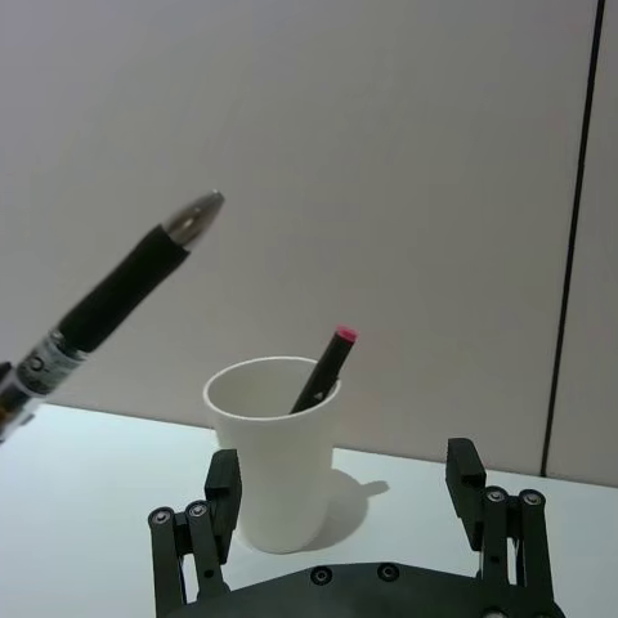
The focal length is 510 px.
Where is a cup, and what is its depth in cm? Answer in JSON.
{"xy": [272, 439], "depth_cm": 29.4}
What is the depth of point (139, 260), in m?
0.131
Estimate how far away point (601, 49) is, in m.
0.303
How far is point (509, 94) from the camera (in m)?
0.326
